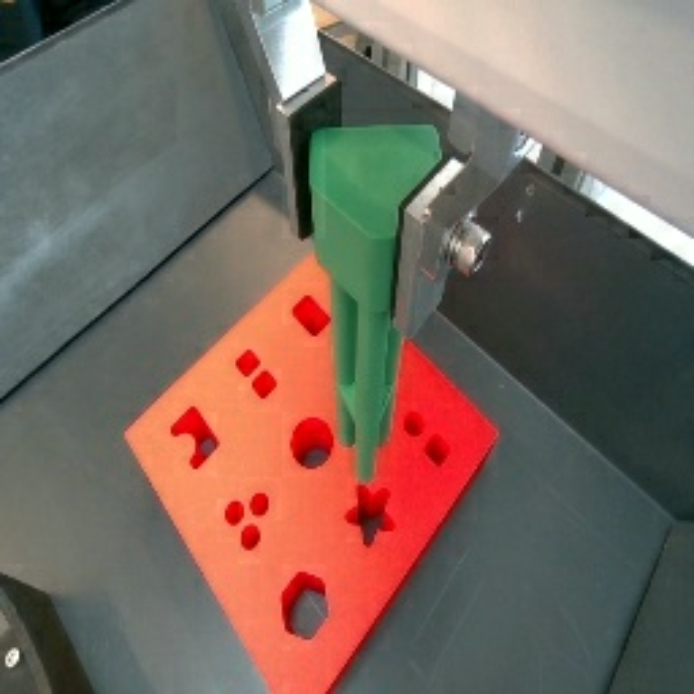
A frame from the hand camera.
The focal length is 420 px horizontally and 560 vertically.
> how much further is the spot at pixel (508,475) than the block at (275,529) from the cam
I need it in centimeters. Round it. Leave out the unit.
7
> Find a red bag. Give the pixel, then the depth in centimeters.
no red bag in view
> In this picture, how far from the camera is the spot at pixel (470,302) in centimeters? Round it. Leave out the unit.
43
